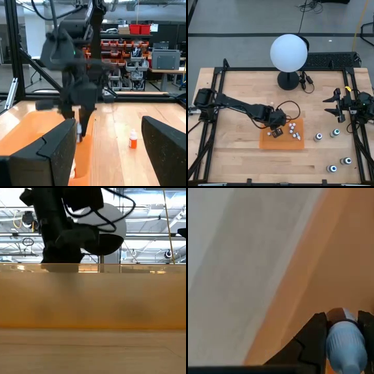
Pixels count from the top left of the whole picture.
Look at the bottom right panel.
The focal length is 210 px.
Could you estimate how far point [285, 307] is from the camera?
Options: 14.9 cm | 6.8 cm | 3.1 cm
14.9 cm
How much more remote from the camera is point [268, 237] than the pale blue cap at pixel [345, 347]?
Options: 7.7 cm | 5.1 cm
7.7 cm
What's the camera depth reading for point [317, 293]?
Options: 20.5 cm | 28.9 cm | 10.4 cm | 14.6 cm
14.6 cm
I'm checking: point [296, 230] further than 30 cm from the camera?
Options: Yes | No
No
What distance separates point [253, 246] from the camera?
Options: 15.2 cm | 22.4 cm
15.2 cm
Give an estimate of the distance between the pale blue cap at pixel [345, 347] and point [264, 334].
Options: 12.8 cm | 8.6 cm | 18.8 cm | 5.9 cm
8.6 cm
